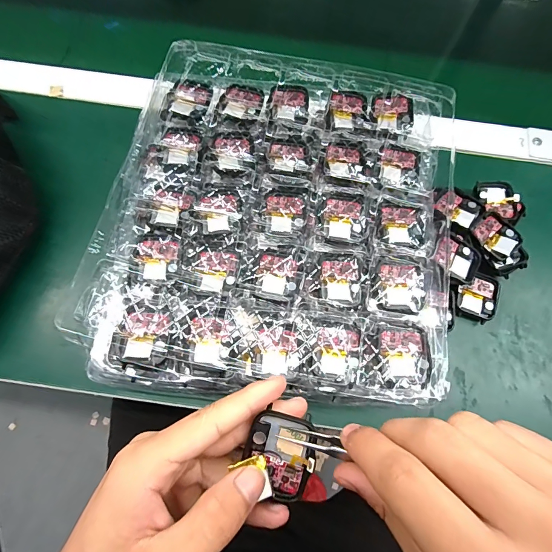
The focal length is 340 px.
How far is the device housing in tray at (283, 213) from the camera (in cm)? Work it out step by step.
Opposite edges: (264, 212), (304, 212)
Physical span ≈ 3.4 cm
Span in pixels = 304 − 264 = 40 px
Depth = focal length × physical span / span in pixels = 340 × 3.4 / 40 = 28.9 cm
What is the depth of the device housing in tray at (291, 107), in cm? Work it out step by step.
Opposite edges: (293, 85), (293, 122)
Physical span ≈ 3.4 cm
Span in pixels = 122 − 85 = 37 px
Depth = focal length × physical span / span in pixels = 340 × 3.4 / 37 = 31.2 cm
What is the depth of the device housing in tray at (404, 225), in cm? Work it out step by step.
Opposite edges: (379, 224), (425, 224)
Physical span ≈ 3.9 cm
Span in pixels = 425 − 379 = 46 px
Depth = focal length × physical span / span in pixels = 340 × 3.9 / 46 = 28.8 cm
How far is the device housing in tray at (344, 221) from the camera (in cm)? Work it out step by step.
Opposite edges: (317, 216), (365, 216)
Physical span ≈ 4.0 cm
Span in pixels = 365 − 317 = 48 px
Depth = focal length × physical span / span in pixels = 340 × 4.0 / 48 = 28.3 cm
